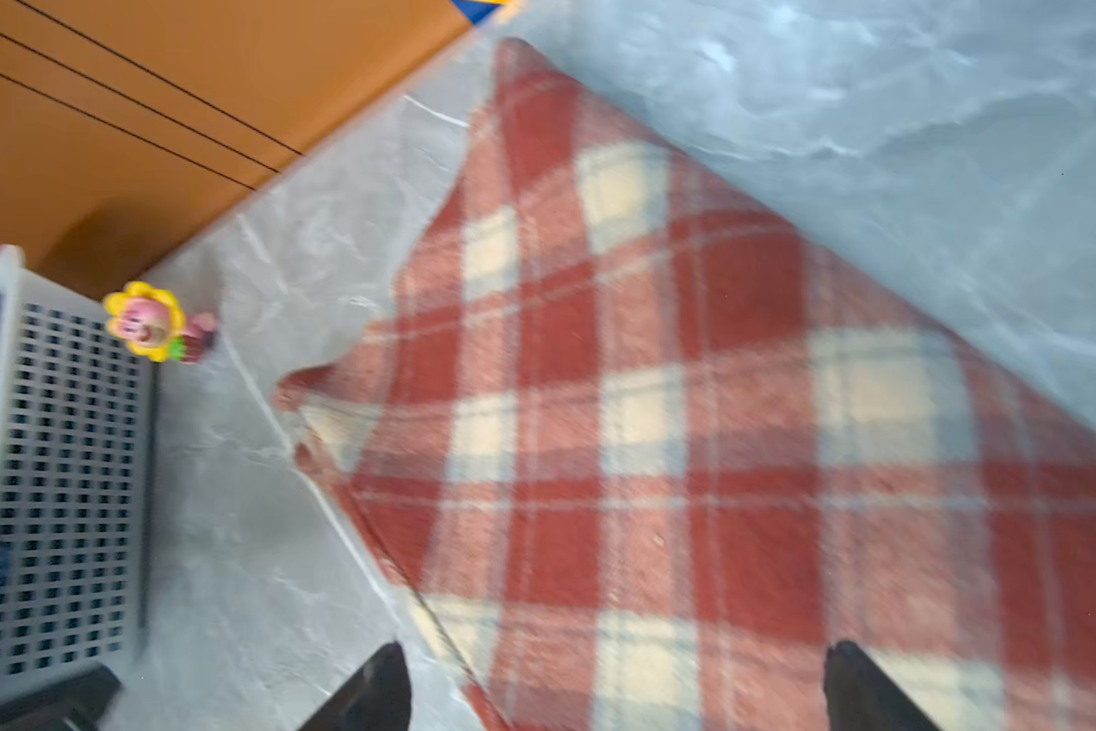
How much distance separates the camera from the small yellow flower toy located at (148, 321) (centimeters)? 40
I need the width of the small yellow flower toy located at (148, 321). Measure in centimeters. 5
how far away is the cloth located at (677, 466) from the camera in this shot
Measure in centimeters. 21
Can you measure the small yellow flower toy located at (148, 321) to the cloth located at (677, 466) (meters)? 0.44
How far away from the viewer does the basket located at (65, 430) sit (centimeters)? 39
